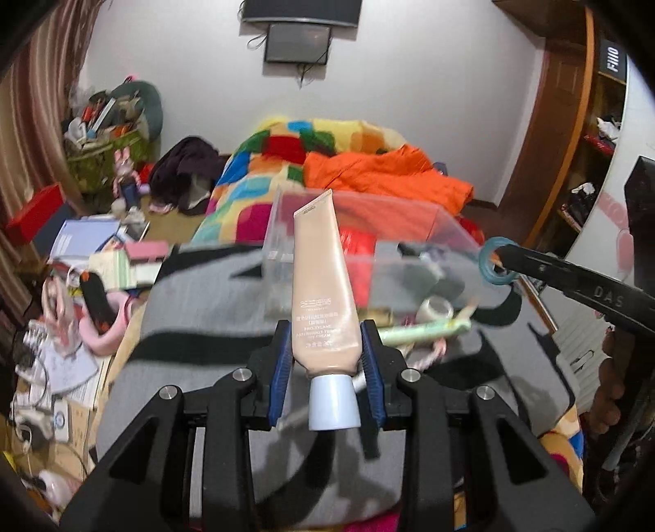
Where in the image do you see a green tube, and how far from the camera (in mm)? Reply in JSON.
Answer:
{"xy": [421, 327], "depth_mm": 233}

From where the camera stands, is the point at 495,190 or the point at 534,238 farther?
the point at 495,190

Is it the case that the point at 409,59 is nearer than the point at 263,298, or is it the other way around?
the point at 263,298

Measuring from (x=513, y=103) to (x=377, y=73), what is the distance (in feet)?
4.430

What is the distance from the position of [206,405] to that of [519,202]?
2599 mm

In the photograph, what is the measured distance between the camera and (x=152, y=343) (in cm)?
18.9

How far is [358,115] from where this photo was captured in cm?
156.5

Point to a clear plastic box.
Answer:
[409, 245]

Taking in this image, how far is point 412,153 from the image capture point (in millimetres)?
713

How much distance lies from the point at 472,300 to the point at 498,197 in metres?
2.520

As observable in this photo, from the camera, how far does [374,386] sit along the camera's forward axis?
3.08 inches

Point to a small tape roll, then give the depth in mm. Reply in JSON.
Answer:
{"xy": [436, 309], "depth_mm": 256}

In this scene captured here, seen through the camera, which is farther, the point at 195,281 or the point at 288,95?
the point at 288,95

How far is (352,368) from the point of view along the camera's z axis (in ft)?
0.318

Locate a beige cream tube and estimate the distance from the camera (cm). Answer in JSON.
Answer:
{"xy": [321, 286], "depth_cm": 12.3}

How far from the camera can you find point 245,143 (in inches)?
32.11

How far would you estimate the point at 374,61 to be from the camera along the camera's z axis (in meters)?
1.273

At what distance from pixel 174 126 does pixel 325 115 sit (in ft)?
3.617

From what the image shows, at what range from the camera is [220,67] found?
116.8 cm

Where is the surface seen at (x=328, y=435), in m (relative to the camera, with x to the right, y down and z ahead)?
(0.001, 0.130, 0.159)

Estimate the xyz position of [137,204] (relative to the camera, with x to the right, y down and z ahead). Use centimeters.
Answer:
(-81.6, -25.8, 82.8)
